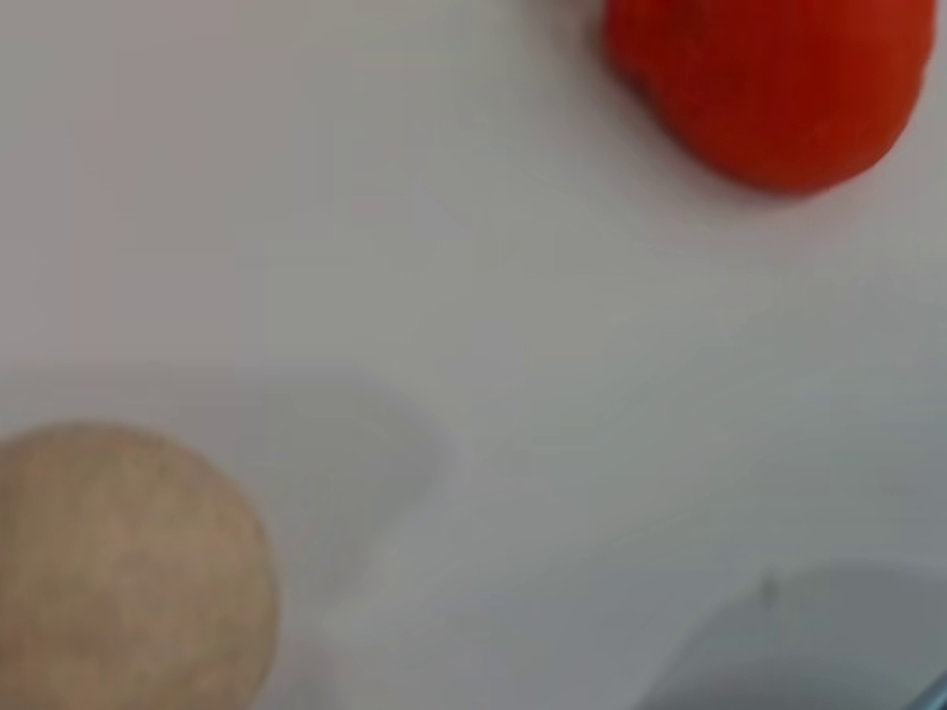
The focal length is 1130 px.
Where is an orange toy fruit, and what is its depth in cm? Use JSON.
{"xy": [791, 94], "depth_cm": 27.4}
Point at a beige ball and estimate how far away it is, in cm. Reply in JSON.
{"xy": [133, 558], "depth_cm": 18.1}
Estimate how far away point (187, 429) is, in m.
0.240
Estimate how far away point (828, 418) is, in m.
0.286
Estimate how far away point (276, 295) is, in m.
0.257
